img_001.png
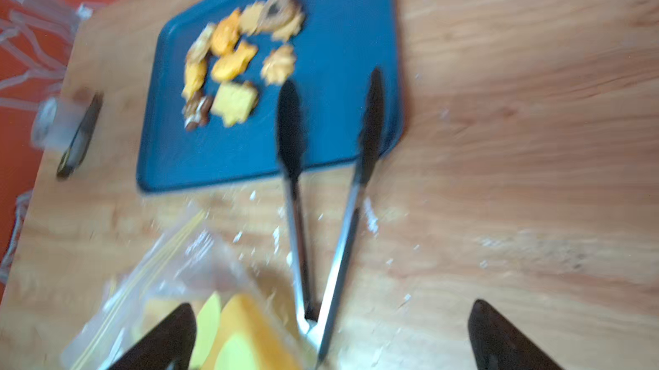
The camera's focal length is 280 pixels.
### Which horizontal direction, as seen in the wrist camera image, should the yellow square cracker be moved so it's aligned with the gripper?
right

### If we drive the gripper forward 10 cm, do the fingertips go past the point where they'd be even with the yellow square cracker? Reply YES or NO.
NO.

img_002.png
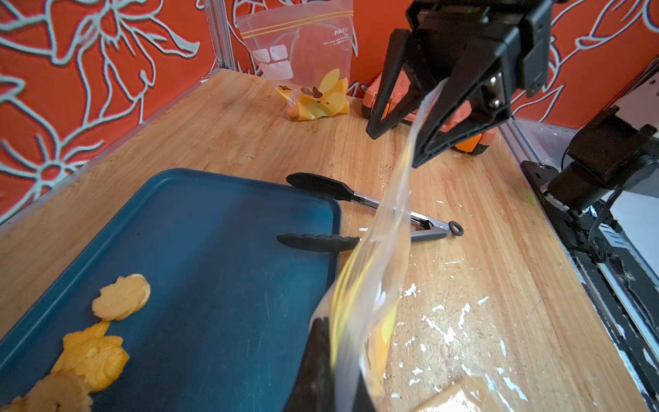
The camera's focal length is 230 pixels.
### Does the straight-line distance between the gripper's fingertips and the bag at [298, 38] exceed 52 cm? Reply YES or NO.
NO.

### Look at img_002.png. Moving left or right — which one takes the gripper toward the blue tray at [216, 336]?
left

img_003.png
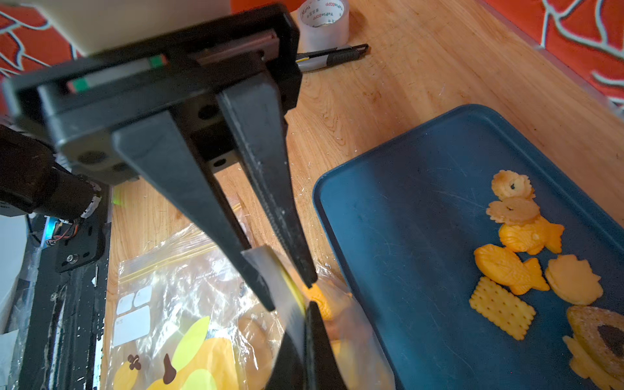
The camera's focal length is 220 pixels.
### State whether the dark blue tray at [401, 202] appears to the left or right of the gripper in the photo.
right

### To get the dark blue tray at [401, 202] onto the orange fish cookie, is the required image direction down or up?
down

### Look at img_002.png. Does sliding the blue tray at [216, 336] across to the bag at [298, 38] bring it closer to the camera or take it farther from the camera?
farther

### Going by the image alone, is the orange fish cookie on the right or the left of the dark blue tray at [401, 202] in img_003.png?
right

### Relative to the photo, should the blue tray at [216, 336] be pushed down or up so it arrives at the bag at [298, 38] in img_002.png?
up

